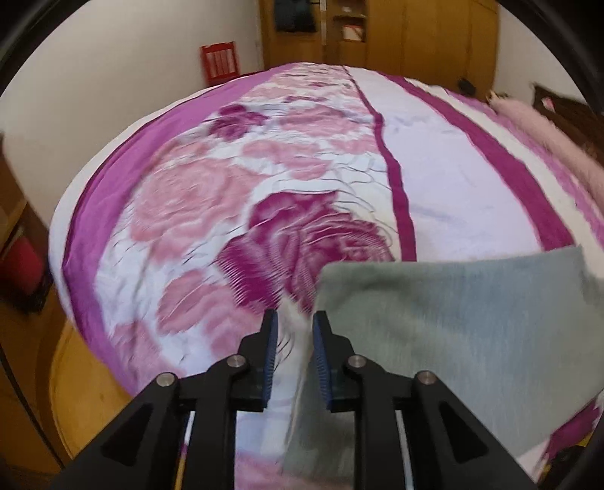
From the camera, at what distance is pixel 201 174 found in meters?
0.205

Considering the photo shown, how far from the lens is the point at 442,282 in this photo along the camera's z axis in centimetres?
13.7

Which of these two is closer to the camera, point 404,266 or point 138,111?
point 404,266

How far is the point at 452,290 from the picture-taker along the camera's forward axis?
13.4 centimetres

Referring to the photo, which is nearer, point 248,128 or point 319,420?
point 319,420

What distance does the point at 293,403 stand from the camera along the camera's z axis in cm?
12.4

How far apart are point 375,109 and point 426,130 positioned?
106 mm

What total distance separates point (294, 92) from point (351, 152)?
0.303 m

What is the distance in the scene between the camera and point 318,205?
0.596 feet

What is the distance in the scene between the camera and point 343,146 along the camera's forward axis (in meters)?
0.236

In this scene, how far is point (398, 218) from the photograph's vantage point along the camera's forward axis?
17.1 centimetres

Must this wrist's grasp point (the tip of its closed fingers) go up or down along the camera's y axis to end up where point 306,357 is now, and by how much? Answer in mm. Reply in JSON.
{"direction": "down", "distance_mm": 29}

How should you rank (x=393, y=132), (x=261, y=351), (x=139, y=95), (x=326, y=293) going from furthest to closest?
(x=139, y=95) → (x=393, y=132) → (x=326, y=293) → (x=261, y=351)

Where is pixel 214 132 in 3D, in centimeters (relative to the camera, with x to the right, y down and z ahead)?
(-10.5, -16.9, 26.8)

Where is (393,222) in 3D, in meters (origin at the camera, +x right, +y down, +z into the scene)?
(0.080, -0.027, 0.168)

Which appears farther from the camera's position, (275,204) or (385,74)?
(385,74)

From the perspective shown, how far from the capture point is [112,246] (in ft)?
0.543

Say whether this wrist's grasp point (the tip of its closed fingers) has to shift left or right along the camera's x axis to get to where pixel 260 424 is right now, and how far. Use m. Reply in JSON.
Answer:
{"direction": "left", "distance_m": 0.020}

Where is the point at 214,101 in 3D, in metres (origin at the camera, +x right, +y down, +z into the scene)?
(-0.162, -0.324, 0.382)

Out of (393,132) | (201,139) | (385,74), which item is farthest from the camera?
(385,74)

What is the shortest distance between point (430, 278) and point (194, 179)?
0.220 m

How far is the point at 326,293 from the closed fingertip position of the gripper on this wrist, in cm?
2.6

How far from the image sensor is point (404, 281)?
14.1 centimetres

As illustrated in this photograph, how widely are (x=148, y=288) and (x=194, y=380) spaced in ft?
0.375

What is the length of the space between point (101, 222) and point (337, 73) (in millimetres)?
902

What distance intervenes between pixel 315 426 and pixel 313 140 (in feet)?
0.889

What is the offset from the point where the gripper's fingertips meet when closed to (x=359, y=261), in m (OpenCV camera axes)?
(0.046, -0.032, 0.022)
